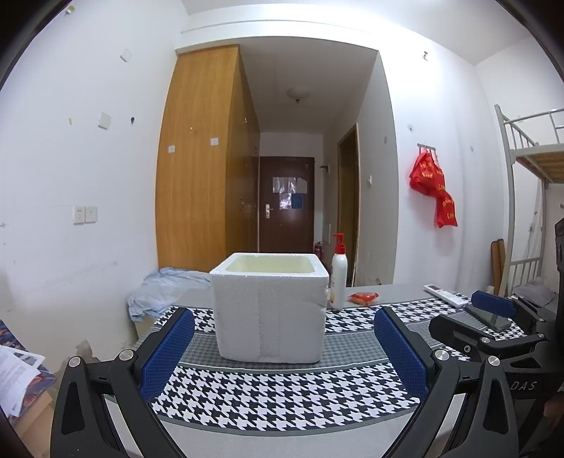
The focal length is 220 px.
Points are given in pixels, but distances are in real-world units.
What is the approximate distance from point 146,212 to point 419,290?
5.537 ft

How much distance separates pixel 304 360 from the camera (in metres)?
0.331

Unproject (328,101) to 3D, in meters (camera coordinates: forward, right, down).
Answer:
(2.459, 0.616, -1.959)

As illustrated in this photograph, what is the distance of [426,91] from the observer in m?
1.269

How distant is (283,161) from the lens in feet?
12.778

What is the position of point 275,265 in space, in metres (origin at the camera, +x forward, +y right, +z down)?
(0.467, -0.018, 0.045)

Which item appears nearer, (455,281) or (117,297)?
(117,297)

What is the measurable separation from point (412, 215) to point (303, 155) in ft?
9.613

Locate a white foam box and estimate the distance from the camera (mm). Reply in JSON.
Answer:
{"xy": [270, 308], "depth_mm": 316}

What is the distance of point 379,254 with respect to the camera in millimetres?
1765

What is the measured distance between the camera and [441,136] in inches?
52.69

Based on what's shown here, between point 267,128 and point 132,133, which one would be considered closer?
point 132,133

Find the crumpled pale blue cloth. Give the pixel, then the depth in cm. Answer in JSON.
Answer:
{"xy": [166, 291], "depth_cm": 122.2}

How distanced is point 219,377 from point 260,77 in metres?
2.677

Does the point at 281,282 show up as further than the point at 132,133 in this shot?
No

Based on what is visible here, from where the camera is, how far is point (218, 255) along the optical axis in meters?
1.557

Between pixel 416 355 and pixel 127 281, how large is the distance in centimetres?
149.7

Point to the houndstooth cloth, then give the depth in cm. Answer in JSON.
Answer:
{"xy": [282, 398], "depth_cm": 25.2}

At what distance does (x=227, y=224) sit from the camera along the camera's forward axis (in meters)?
1.595

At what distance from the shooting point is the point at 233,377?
0.293 meters
